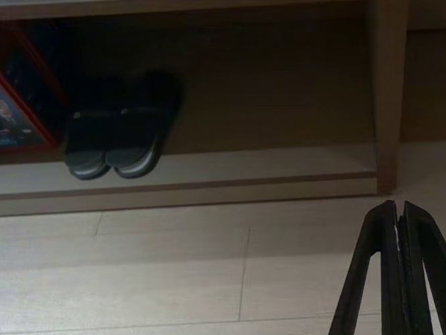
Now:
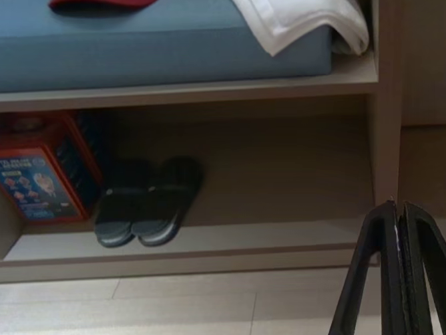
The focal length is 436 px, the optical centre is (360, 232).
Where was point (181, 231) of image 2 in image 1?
[162, 160]
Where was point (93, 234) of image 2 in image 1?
[64, 164]
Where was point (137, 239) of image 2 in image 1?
[113, 170]
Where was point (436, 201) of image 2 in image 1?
[443, 121]
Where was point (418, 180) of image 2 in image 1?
[424, 96]
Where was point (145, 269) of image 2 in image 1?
[126, 202]
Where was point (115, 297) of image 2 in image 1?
[98, 233]
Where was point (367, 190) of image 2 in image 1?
[367, 111]
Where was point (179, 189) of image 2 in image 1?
[155, 111]
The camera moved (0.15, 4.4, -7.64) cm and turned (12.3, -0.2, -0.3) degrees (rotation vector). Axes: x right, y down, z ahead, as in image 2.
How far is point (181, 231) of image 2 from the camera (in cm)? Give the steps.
Same point in image 1: (162, 160)
Lens distortion: small
Corrected for the turn = (162, 160) rotated by (-12.3, 0.2, 0.3) degrees = (166, 253)
Shift in y = 253 - 231 = 22 px
Pixels from centre = 253 - 232 = 21 px
Depth = (focal length × move down - pixels from centre × move ahead) / shift = (436 × 4.4 - 21 × (-7.64)) / 22 = (1918.4 - (-160.44)) / 22 = 2078.84 / 22 = 94.5 cm
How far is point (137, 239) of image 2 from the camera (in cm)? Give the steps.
Same point in image 1: (113, 170)
Lens distortion: small
Corrected for the turn = (113, 170) rotated by (-12.3, 0.2, 0.3) degrees = (117, 263)
Shift in y = 263 - 239 = 24 px
Pixels from centre = 263 - 232 = 31 px
Depth = (focal length × move down - pixels from centre × move ahead) / shift = (436 × 4.4 - 31 × (-7.64)) / 24 = (1918.4 - (-236.84)) / 24 = 2155.24 / 24 = 89.8 cm
